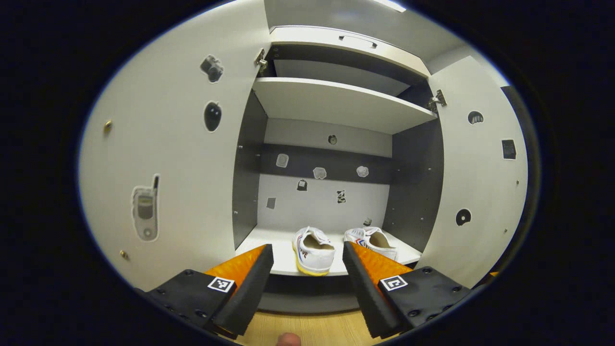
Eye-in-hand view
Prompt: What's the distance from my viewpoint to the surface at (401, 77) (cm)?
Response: about 32.1cm

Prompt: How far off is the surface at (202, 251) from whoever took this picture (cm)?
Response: about 14.1cm

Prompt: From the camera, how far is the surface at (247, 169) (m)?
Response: about 0.372m

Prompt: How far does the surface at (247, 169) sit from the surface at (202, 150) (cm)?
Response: about 23.1cm

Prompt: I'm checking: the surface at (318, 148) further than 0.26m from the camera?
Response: yes

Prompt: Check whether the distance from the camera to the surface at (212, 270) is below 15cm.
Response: yes

